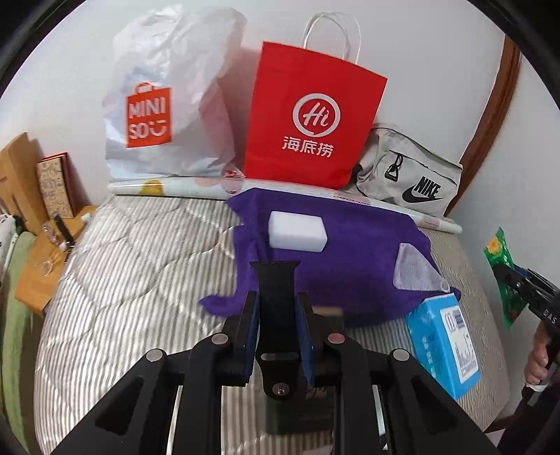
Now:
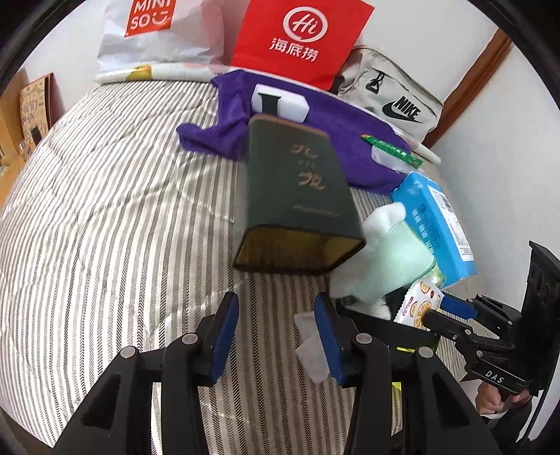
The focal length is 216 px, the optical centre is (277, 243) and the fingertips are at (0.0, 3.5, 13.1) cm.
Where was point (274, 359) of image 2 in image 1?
out of view
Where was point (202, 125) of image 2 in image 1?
[222, 274]
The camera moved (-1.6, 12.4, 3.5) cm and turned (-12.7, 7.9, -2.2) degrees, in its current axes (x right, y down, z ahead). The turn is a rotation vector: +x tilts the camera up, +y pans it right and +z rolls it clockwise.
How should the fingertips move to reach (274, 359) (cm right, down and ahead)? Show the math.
Same point in image 1: out of view, so can't triangulate
Estimated depth: about 13.5 cm
Right of the camera: about -0.2 cm
Down from the camera: about 8.1 cm
From the fingertips = (right, down, depth) - fingertips = (-0.2, 8.1, 13.5) - (0.0, 3.5, 13.1) = (-0.2, 4.6, 0.4) cm
Between the fingers? no
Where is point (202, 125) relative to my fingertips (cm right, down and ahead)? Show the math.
Same point in image 1: (222, 274)
Lens distortion: too large to triangulate
Estimated depth: about 22.7 cm
Right of the camera: about -9.3 cm
Down from the camera: about -14.6 cm
From the fingertips = (right, down, depth) - fingertips = (-9.3, -14.6, 22.7) - (0.0, 3.5, 13.1) = (-9.3, -18.1, 9.6) cm
Between the fingers? no
